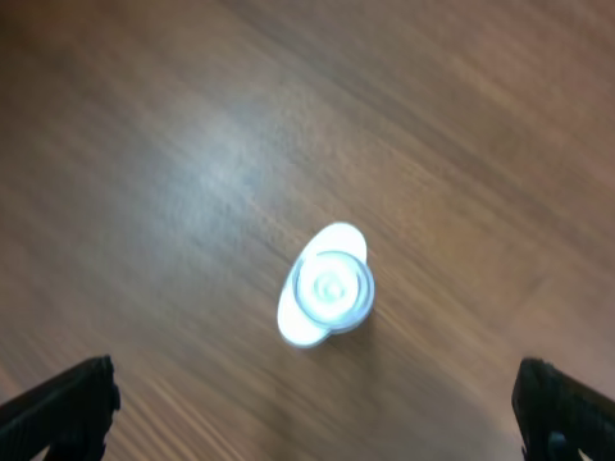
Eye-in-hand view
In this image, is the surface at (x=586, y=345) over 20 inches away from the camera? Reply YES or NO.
NO
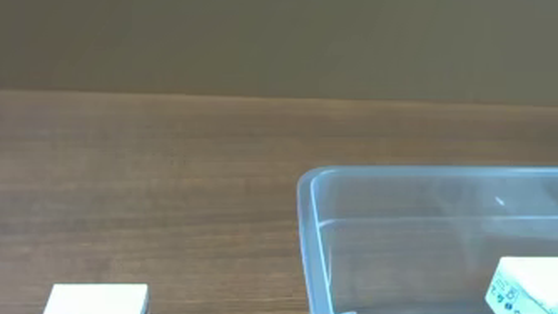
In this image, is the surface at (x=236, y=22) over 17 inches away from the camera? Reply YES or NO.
YES
